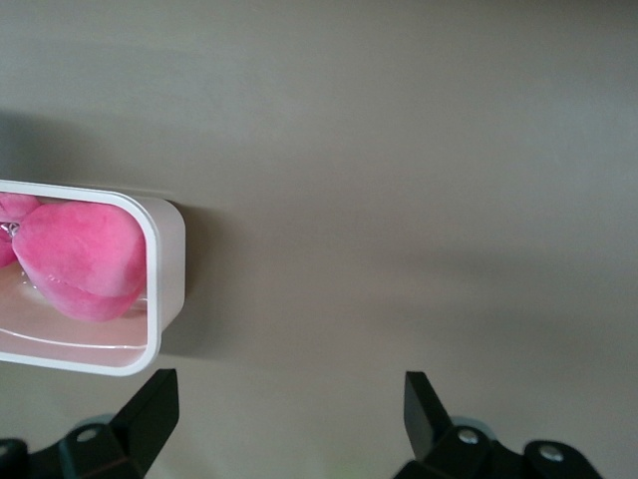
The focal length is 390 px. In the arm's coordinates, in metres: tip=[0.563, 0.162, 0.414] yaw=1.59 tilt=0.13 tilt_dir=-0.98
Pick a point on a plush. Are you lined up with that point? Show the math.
Plush: at (81, 259)
Where the gripper would land: (342, 229)
Gap right in the image ≈ -0.310 m
Gap up in the image ≈ -0.017 m
Image right, in the arm's axes = (cos(yaw), sin(yaw)) = (cos(1.59), sin(1.59)) = (-0.019, 1.000)
Image up, in the arm's axes = (-sin(yaw), cos(yaw)) = (-1.000, -0.019)
Move = gap right × image right + gap up × image up = -0.310 × (-0.019, 1.000) + (-0.017) × (-1.000, -0.019) = (0.023, -0.310) m
Goal = tip + move = (0.563, 0.162) + (0.023, -0.310) = (0.586, -0.148) m
Distance to move = √(0.023² + (-0.310)²) = 0.311 m
Lined up (within 0.02 m)? 0.311 ≥ 0.02, so no
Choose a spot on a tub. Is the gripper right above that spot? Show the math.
Tub: at (151, 289)
Where the gripper would land: (342, 229)
Gap right in the image ≈ -0.218 m
Gap up in the image ≈ -0.050 m
Image right, in the arm's axes = (cos(yaw), sin(yaw)) = (cos(1.59), sin(1.59)) = (-0.019, 1.000)
Image up, in the arm's axes = (-sin(yaw), cos(yaw)) = (-1.000, -0.019)
Move = gap right × image right + gap up × image up = -0.218 × (-0.019, 1.000) + (-0.050) × (-1.000, -0.019) = (0.054, -0.217) m
Goal = tip + move = (0.563, 0.162) + (0.054, -0.217) = (0.617, -0.055) m
Distance to move = √(0.054² + (-0.217)²) = 0.224 m
Lined up (within 0.02 m)? 0.224 ≥ 0.02, so no
